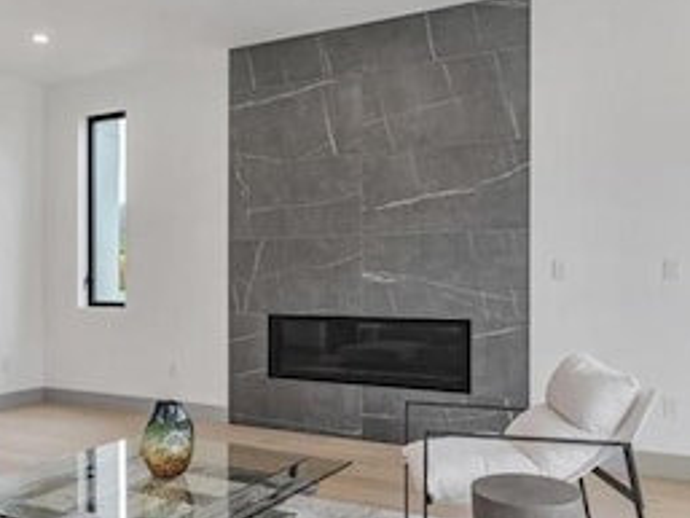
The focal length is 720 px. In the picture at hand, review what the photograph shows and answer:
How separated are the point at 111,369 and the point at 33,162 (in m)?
2.03

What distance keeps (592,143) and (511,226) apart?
67 centimetres

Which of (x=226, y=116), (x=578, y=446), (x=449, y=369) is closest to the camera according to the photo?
(x=578, y=446)

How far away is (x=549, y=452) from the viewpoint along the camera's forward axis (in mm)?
2806

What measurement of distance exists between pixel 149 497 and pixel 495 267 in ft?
8.83

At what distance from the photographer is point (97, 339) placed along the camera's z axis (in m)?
6.20

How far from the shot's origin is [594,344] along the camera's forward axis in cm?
426

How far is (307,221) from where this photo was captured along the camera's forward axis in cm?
526

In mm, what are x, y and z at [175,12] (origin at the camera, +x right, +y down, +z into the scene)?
(-1139, -1642, 4805)

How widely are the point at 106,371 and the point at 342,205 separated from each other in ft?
8.75

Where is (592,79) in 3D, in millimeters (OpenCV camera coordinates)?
(1455, -1059, 4346)

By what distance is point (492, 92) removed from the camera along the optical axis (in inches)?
182

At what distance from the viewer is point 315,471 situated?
9.70ft

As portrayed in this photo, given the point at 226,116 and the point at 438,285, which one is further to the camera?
the point at 226,116

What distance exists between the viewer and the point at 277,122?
17.7 feet

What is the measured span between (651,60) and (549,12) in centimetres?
68

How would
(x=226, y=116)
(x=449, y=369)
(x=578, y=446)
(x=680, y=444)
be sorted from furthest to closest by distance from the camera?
(x=226, y=116) > (x=449, y=369) > (x=680, y=444) > (x=578, y=446)

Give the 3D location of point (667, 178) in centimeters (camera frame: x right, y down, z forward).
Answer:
(180, -44, 411)

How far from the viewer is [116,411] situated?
19.6ft

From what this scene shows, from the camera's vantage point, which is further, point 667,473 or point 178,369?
point 178,369

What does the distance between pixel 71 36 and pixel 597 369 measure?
14.1 ft

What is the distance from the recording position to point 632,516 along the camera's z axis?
3466 millimetres
